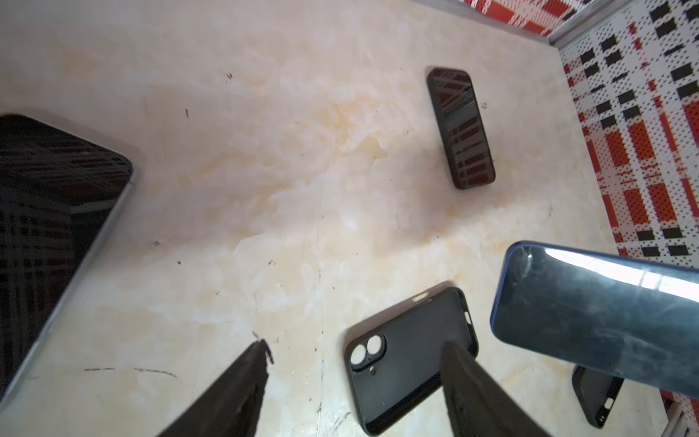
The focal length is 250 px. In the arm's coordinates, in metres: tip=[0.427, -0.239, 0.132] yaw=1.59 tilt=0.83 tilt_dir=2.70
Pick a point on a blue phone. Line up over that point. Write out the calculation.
Blue phone: at (597, 317)
Spot straight below the gripper: (288, 320)
Offset right in the image ~ 0.157 m
Offset up in the image ~ 0.006 m
Image right, in the arm's axes = (cos(yaw), sin(yaw)) = (cos(1.59), sin(1.59)) = (-0.019, 1.000)
Image up, in the arm's axes = (-sin(yaw), cos(yaw)) = (-1.000, -0.019)
Move = offset right * image right + offset up * image up = 0.157 * (-0.019, 1.000) + 0.006 * (-1.000, -0.019) = (-0.009, 0.157) m
Goal = tip + move = (0.427, -0.239) + (-0.009, 0.157) = (0.418, -0.082) m
Length of the move = sqrt((-0.009)**2 + 0.157**2) = 0.157 m
Lined up before moving (within 0.02 m)? 0.157 >= 0.02, so no
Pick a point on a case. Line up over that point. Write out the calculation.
Case: at (412, 352)
Spot straight below the gripper: (288, 320)
Offset right in the image ~ 0.121 m
Offset up in the image ~ -0.034 m
Image right, in the arm's axes = (cos(yaw), sin(yaw)) = (cos(1.59), sin(1.59)) = (-0.019, 1.000)
Image up, in the arm's axes = (-sin(yaw), cos(yaw)) = (-1.000, -0.019)
Move = offset right * image right + offset up * image up = 0.121 * (-0.019, 1.000) + (-0.034) * (-1.000, -0.019) = (0.032, 0.122) m
Goal = tip + move = (0.427, -0.239) + (0.032, 0.122) = (0.459, -0.117) m
Length of the move = sqrt(0.032**2 + 0.122**2) = 0.126 m
Lined up before moving (within 0.02 m)? 0.126 >= 0.02, so no
